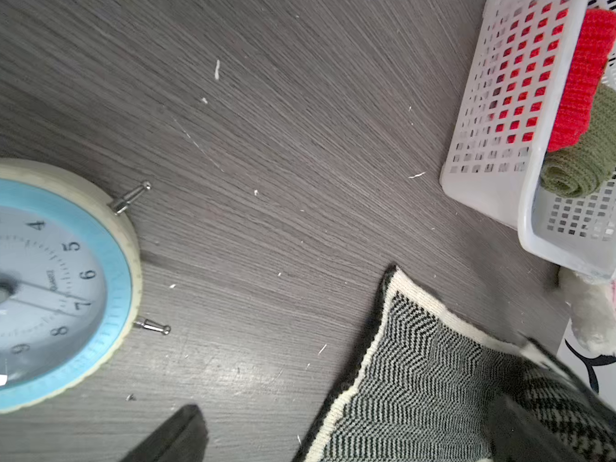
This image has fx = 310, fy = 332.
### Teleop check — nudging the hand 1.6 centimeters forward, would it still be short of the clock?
Yes

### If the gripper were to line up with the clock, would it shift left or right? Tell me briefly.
Confirmed: left.

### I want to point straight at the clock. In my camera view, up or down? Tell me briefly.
Should be up.

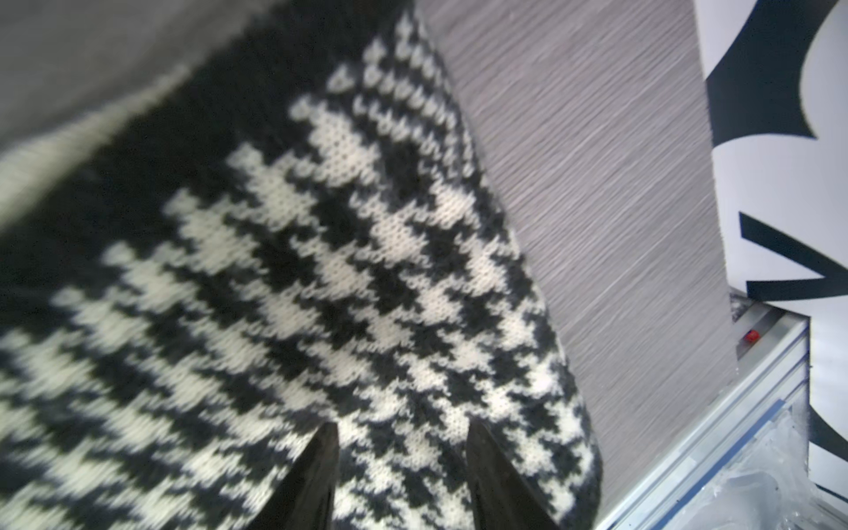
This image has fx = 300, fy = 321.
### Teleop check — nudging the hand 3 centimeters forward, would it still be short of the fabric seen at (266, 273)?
No

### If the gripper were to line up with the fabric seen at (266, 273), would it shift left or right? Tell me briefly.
Confirmed: left.

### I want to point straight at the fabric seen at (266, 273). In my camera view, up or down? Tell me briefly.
Should be up.

